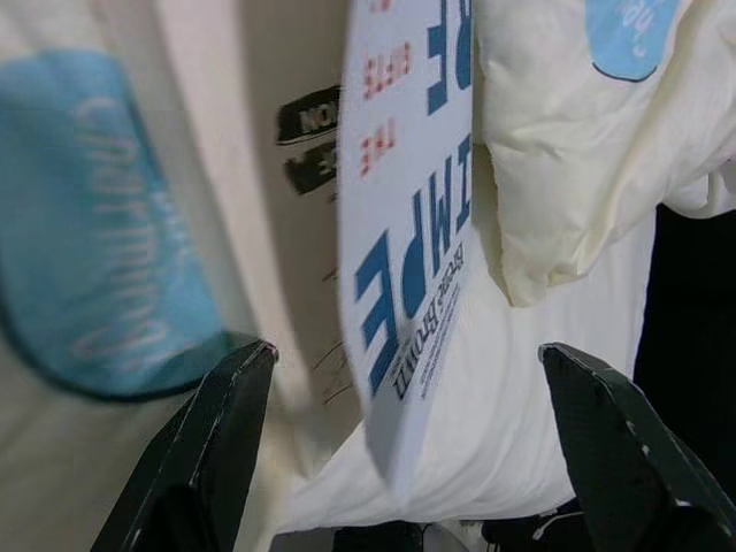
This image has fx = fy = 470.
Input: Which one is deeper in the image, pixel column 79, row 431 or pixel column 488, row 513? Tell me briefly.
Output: Pixel column 488, row 513 is the more distant one.
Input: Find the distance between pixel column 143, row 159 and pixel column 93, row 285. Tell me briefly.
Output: The distance is about 2.7 centimeters.
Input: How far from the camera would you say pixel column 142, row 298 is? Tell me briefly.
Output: 9.9 centimeters from the camera.
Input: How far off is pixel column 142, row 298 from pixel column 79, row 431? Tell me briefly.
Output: About 2.9 centimeters apart.
